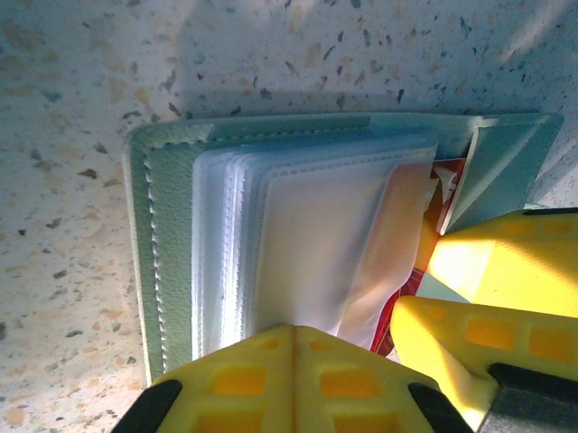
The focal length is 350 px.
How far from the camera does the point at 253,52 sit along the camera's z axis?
0.067 metres

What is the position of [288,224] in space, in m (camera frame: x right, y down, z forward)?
(0.000, 0.002, 0.071)

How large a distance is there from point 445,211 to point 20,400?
0.128 meters

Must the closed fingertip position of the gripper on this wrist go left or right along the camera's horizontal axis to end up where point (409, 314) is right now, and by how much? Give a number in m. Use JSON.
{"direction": "right", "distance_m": 0.033}

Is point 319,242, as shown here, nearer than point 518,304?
Yes

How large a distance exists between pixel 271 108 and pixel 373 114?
2.8cm

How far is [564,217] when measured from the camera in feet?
0.386

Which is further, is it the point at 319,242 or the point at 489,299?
the point at 489,299

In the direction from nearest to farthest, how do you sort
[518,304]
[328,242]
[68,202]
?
[68,202] < [328,242] < [518,304]

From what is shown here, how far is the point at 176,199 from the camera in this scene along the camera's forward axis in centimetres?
6.6

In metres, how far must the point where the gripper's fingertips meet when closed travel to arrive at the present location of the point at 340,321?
0.018

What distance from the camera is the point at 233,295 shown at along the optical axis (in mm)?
76

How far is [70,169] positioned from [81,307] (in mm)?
31

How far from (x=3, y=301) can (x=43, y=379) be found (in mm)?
23

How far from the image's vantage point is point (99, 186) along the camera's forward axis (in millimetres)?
64

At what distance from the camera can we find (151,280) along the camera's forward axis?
0.075 m

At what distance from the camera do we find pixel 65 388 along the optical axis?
0.080 m

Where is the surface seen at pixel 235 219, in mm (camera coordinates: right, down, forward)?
(-10, 1, 66)

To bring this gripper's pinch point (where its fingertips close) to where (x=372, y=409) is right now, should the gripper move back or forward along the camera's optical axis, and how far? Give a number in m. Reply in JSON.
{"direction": "back", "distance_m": 0.037}

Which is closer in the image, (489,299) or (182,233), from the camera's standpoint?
(182,233)

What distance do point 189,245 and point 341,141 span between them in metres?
0.039

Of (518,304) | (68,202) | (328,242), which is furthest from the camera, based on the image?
(518,304)

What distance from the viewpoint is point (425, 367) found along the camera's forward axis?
0.091 metres

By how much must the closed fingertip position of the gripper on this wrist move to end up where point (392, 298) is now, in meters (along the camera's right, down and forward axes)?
(0.035, -0.006, 0.029)

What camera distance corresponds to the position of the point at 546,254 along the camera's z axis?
111mm

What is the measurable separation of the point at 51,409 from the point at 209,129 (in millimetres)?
75

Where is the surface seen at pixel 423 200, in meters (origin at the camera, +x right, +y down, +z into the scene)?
(0.039, -0.004, 0.103)
